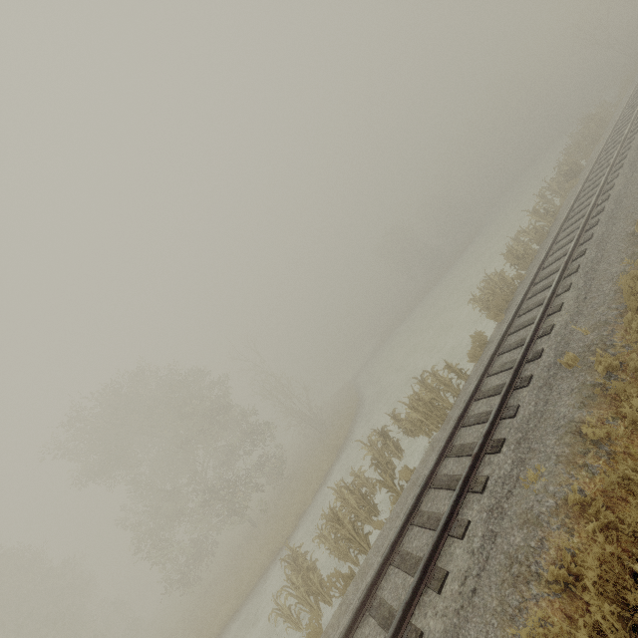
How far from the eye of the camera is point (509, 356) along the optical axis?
9.86 metres

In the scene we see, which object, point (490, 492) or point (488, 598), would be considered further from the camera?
point (490, 492)

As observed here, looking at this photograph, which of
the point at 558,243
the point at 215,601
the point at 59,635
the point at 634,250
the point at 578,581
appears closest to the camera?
the point at 578,581

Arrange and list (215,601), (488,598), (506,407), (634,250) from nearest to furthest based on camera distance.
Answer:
(488,598), (506,407), (634,250), (215,601)

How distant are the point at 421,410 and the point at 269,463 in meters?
19.2

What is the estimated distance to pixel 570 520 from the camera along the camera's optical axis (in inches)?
195

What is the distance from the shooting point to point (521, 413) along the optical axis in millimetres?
7344

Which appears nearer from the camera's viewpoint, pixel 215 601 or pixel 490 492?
pixel 490 492

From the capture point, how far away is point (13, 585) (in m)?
22.4

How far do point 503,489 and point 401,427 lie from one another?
7.58 meters

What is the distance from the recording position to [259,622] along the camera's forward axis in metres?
13.5

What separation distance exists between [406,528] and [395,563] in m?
0.80

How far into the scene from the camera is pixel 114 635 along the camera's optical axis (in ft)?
110

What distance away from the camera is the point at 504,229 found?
34.1 m

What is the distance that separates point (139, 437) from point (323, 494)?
64.2 ft

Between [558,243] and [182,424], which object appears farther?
[182,424]

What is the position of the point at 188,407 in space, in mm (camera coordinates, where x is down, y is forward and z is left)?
(6495, 23484, 9577)

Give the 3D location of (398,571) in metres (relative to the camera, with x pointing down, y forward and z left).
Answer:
(5.52, 6.97, -1.73)

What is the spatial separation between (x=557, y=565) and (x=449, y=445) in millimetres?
4532
